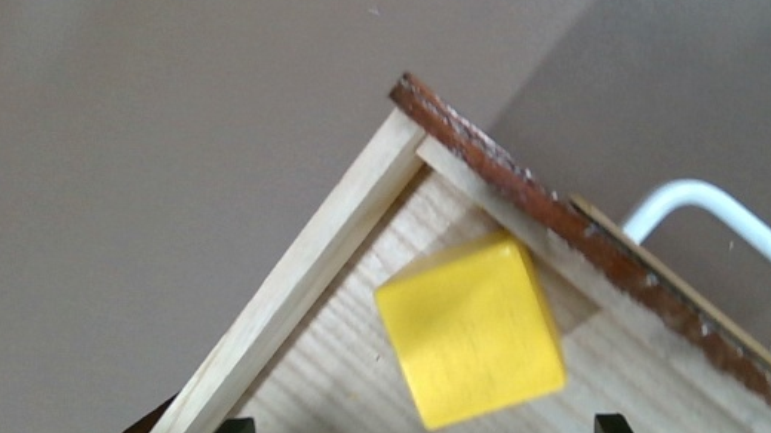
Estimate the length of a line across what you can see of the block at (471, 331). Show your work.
Actual span: about 5.1 cm
Edge pixels: (397, 360), (547, 303)
Apparent span = sqrt((547 - 397)^2 + (360 - 303)^2) = 160 px
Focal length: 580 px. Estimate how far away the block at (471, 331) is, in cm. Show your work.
Depth = focal length * actual span / apparent span = 580 * 5.1 / 160 = 18.5 cm
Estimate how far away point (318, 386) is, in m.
0.238
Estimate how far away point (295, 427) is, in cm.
24.2
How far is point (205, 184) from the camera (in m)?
0.359
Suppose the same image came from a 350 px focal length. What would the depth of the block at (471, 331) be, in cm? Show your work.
Depth = focal length * actual span / apparent span = 350 * 5.1 / 160 = 11.2 cm
